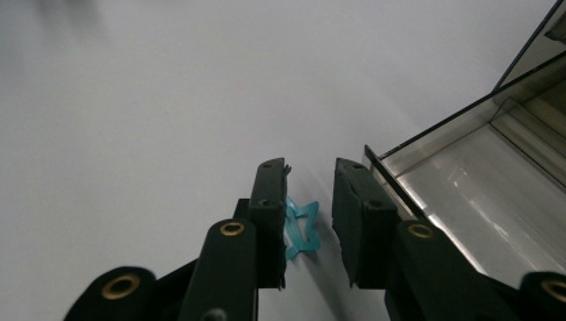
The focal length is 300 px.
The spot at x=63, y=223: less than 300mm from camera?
Yep
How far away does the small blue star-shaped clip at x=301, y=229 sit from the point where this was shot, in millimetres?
121mm
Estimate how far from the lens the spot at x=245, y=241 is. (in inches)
2.4in
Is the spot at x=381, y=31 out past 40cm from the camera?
Nope
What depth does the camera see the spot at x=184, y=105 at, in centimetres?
16.5cm
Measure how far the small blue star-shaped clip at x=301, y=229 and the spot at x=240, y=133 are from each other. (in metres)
0.058m
